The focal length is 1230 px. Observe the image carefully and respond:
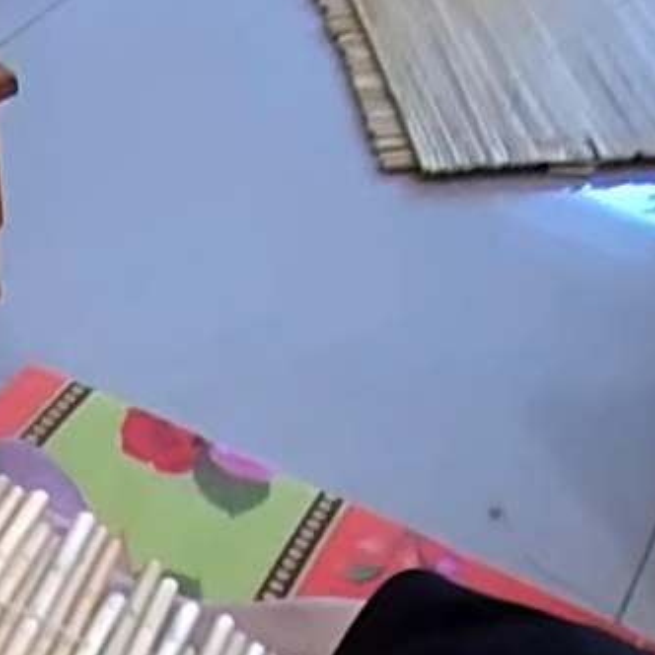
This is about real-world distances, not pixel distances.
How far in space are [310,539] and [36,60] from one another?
0.736m

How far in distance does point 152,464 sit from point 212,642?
0.444 meters

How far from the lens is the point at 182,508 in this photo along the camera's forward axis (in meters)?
0.922

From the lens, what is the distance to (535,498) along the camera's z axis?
1.598 m

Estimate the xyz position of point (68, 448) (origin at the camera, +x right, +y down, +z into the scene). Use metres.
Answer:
(-0.202, 0.095, 0.949)

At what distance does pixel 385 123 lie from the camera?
1299 mm

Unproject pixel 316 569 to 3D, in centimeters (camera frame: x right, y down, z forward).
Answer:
(-0.8, 18.6, 94.5)

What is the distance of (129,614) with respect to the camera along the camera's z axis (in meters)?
0.504

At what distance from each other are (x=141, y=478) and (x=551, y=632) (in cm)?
54.3

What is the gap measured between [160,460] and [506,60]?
0.666 metres

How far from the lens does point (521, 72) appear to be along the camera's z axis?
1.362m

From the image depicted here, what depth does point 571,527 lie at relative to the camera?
1564mm

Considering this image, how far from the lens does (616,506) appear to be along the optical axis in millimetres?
1477

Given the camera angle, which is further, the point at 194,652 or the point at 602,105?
the point at 602,105

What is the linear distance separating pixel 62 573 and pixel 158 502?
16.82 inches

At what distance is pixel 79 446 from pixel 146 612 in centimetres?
45.9

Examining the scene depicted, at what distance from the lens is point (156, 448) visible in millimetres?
963

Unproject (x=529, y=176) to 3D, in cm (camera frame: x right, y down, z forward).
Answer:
(21.5, -16.1, 134.0)

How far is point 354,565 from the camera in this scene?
93.1 cm
